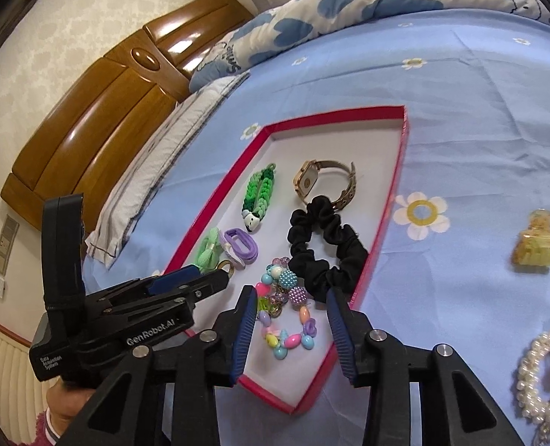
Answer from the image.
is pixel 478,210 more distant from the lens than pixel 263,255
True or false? false
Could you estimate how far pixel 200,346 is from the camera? 7.1 cm
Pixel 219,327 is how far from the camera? 8.6 cm
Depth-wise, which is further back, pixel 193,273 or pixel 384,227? pixel 193,273
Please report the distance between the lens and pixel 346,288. 14.1 cm
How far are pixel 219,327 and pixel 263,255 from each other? 13.6 cm
